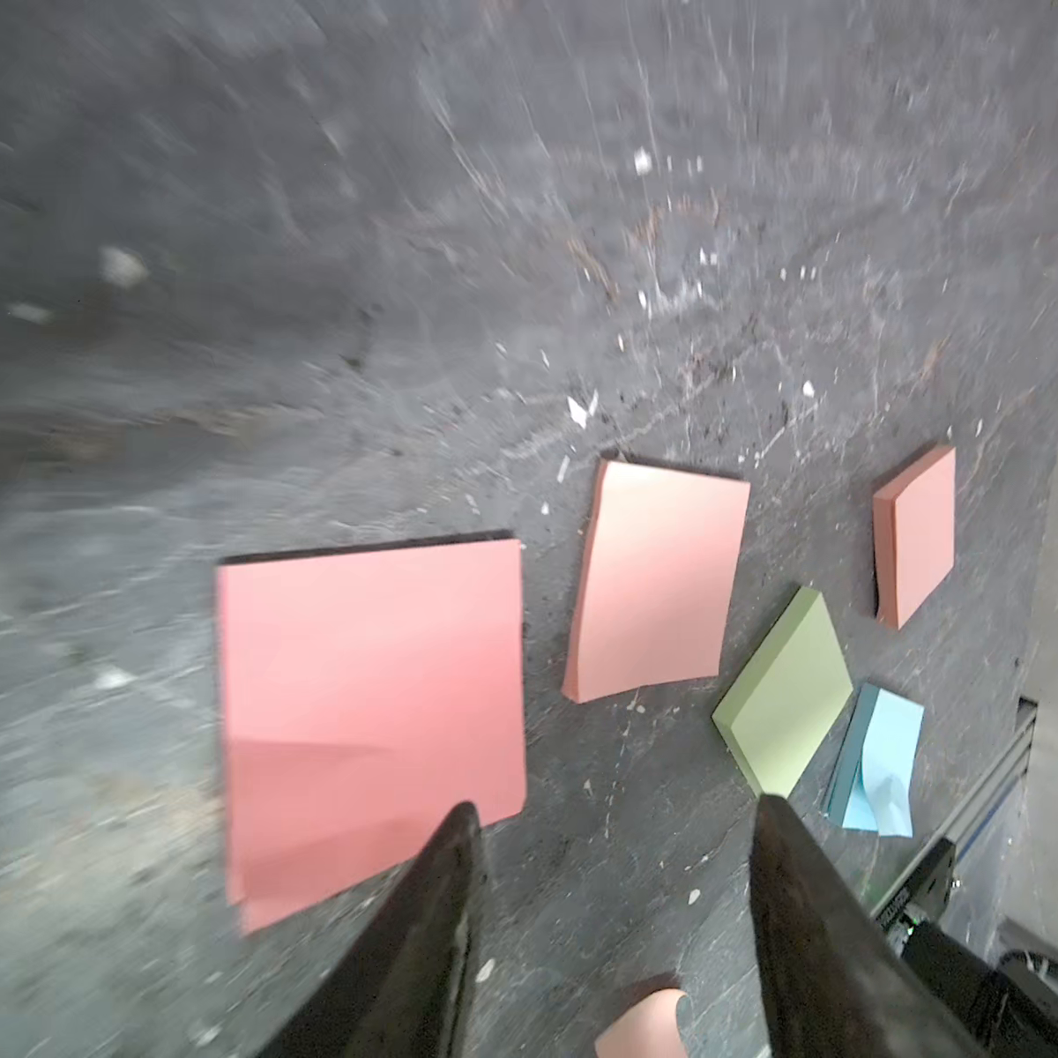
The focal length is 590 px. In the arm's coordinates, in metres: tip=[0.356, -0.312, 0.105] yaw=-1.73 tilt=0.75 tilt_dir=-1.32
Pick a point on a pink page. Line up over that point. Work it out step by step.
Pink page: pixel (369, 697)
Where the gripper would land: (412, 658)
Gap right in the picture ≈ -0.011 m
Gap up in the picture ≈ -0.007 m
Picture right, in the arm's axes = (cos(yaw), sin(yaw)) = (cos(-1.73), sin(-1.73)) = (-0.159, -0.987)
Picture up, in the arm's axes = (-sin(yaw), cos(yaw)) = (0.987, -0.159)
Move = gap right * picture right + gap up * picture up = -0.011 * (-0.159, -0.987) + (-0.007) * (0.987, -0.159) = (-0.005, 0.012) m
Target = tip + move = (0.356, -0.312) + (-0.005, 0.012) = (0.351, -0.300) m
Length of the move = sqrt((-0.005)^2 + 0.012^2) = 0.013 m
Already lined up (within 0.02 m)? 0.013 < 0.02, so yes
